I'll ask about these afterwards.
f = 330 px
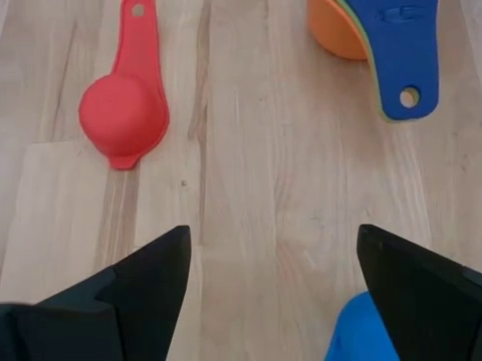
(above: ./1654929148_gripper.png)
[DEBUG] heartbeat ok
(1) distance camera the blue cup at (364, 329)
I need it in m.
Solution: About 0.167 meters.
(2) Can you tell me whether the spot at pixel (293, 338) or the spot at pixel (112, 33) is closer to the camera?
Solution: The nearer one is the spot at pixel (293, 338).
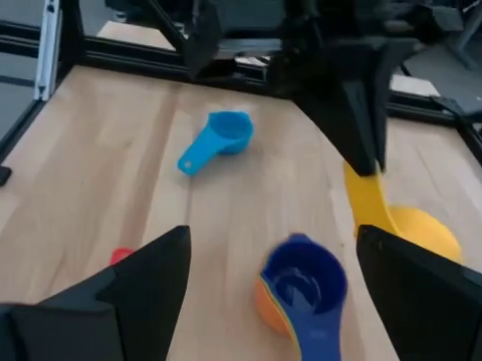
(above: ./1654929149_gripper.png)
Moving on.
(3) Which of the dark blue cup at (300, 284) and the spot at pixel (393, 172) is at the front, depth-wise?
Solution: Closer: the dark blue cup at (300, 284)
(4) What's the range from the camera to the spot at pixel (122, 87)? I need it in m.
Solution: I'd say 0.527 meters.
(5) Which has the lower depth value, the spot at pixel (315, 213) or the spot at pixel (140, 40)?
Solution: Pretty sure it's the spot at pixel (315, 213).
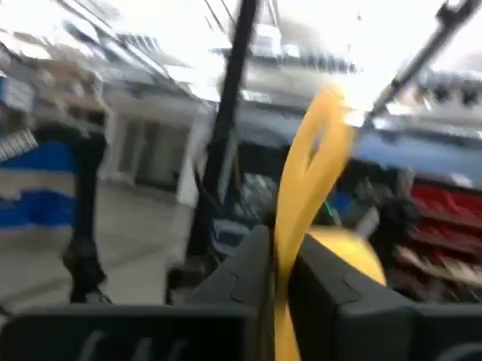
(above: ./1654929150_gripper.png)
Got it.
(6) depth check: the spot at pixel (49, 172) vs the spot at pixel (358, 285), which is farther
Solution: The more distant is the spot at pixel (49, 172).
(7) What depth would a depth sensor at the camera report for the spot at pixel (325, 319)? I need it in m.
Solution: 0.065 meters, roughly.
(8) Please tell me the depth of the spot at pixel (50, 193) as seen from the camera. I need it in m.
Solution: Close to 3.592 meters.
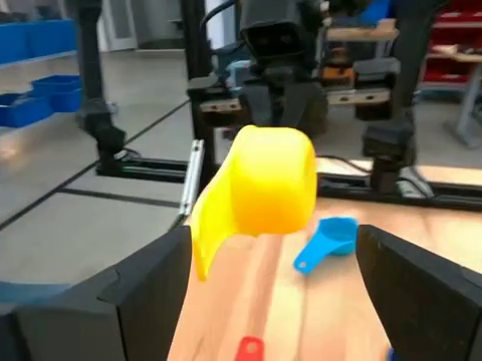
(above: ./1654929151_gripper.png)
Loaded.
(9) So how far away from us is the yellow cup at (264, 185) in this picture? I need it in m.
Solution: I'd estimate 0.169 meters.
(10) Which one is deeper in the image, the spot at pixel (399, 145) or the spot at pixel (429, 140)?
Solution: The spot at pixel (429, 140) is the farther one.
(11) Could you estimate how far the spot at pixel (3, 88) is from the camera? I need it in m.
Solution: It's about 3.159 meters away.
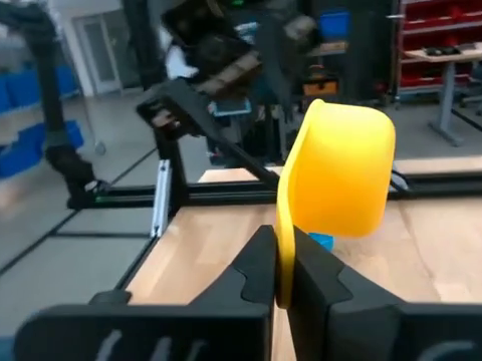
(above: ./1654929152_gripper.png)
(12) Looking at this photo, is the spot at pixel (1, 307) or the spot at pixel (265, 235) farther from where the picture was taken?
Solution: My answer is the spot at pixel (1, 307).
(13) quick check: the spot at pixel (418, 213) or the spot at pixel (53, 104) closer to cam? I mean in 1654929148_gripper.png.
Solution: The spot at pixel (418, 213), I think.
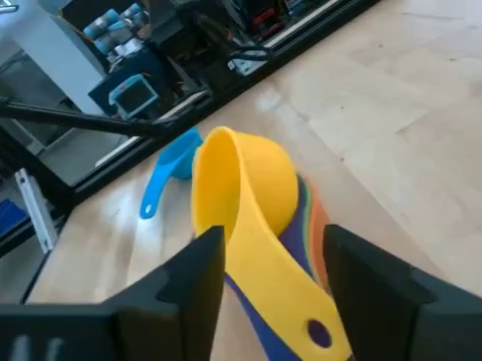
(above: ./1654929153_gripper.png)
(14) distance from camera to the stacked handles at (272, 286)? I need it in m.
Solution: Depth: 0.124 meters.
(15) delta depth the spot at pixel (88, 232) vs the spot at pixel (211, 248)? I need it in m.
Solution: It's 0.378 meters farther away.
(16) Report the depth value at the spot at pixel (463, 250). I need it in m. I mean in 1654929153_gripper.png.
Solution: That's 0.165 meters.
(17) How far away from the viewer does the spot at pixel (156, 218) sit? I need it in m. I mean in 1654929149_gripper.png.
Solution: That's 0.370 meters.
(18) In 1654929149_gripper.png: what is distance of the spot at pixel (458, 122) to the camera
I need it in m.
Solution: 0.617 meters from the camera.
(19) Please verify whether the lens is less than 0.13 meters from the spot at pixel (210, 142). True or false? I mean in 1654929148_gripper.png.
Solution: False.
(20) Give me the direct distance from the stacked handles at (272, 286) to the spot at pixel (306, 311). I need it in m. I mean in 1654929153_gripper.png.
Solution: About 0.015 meters apart.
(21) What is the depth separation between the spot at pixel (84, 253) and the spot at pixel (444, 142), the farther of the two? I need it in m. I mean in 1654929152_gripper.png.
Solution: Close to 0.712 meters.
